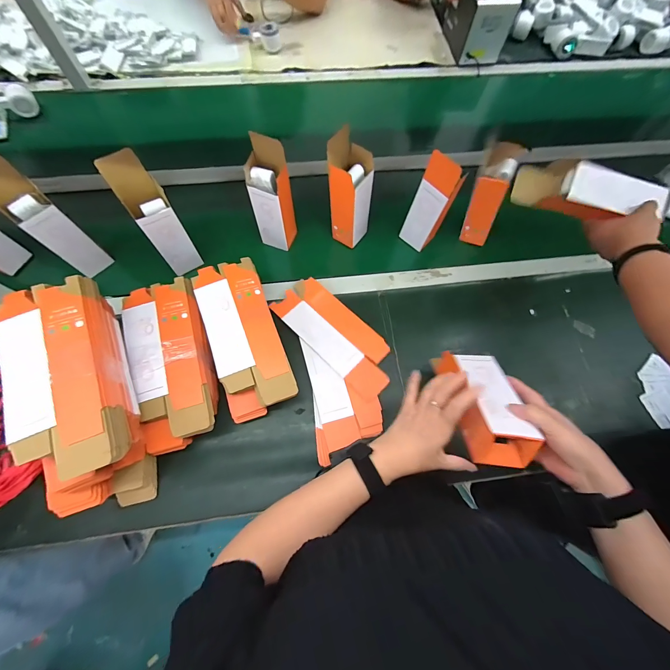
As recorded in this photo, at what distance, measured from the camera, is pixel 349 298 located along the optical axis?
70.1cm

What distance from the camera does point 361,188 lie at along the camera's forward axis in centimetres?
60.9

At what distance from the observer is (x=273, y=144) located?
0.54 meters

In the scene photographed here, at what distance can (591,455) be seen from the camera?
1.172 feet

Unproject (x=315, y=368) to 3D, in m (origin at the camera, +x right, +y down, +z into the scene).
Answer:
(-0.038, 0.065, 0.612)

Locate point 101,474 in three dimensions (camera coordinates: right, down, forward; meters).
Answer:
(-0.328, 0.195, 0.440)

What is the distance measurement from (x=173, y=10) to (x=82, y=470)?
1.41 meters

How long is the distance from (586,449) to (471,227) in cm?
51.5

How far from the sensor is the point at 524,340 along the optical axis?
704 millimetres

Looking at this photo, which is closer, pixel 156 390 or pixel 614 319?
pixel 156 390

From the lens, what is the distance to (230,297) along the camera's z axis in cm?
57.0

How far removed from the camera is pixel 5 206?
526mm

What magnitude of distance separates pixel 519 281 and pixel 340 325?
1.440 feet

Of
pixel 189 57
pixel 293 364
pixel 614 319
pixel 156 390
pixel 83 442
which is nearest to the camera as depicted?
pixel 83 442

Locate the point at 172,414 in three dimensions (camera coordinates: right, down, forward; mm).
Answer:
(-262, 129, 506)

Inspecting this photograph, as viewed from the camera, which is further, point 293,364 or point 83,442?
point 293,364

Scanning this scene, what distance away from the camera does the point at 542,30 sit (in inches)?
40.51

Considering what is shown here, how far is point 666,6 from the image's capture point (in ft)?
3.45

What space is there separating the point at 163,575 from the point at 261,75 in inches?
65.93

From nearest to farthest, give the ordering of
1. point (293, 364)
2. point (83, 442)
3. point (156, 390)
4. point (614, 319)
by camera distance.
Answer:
1. point (83, 442)
2. point (156, 390)
3. point (293, 364)
4. point (614, 319)

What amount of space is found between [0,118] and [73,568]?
1173mm

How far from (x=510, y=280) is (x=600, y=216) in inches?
8.01

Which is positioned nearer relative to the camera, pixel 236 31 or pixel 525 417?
pixel 525 417
